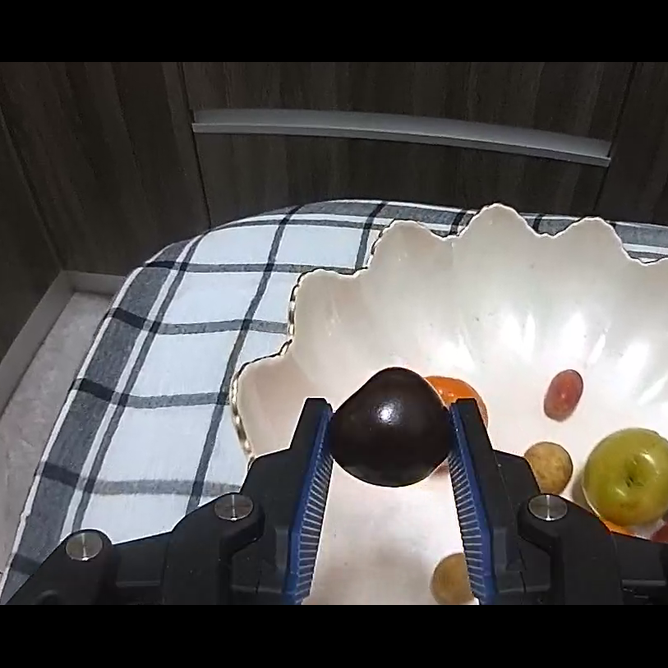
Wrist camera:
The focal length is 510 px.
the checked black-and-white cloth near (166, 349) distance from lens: 0.298 meters
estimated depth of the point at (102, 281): 0.968 meters
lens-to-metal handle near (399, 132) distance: 0.615 meters
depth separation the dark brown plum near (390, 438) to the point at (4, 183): 0.622 meters
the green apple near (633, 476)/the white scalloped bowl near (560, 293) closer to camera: the green apple
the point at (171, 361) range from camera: 0.292 meters
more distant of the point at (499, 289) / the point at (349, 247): the point at (349, 247)
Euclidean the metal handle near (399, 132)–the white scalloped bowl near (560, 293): 0.417 meters
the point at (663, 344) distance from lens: 0.251 meters
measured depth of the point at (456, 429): 0.109 meters
